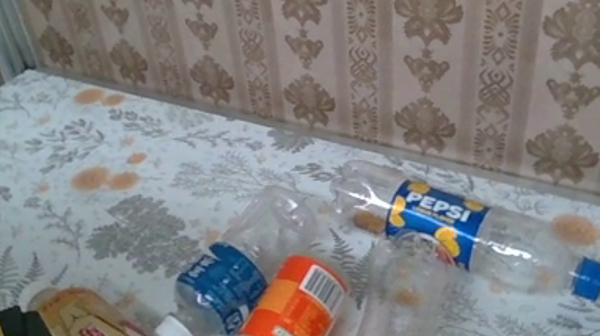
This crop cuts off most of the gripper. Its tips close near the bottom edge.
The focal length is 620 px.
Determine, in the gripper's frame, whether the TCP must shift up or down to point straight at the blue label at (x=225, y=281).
Down
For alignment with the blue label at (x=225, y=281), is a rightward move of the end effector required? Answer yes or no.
No
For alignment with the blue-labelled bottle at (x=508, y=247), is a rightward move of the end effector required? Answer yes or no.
Yes
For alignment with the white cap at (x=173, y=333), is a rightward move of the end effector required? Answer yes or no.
No
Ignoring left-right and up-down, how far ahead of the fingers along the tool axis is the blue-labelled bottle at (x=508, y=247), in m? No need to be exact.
Roughly 0.32m
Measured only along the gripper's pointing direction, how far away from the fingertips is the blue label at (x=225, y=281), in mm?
Roughly 298mm
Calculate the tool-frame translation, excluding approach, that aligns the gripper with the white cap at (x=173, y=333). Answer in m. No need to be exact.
0.09m to the left, 0.28m down
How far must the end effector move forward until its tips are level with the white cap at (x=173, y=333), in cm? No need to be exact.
Roughly 27cm
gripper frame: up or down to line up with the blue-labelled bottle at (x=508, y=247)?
Down
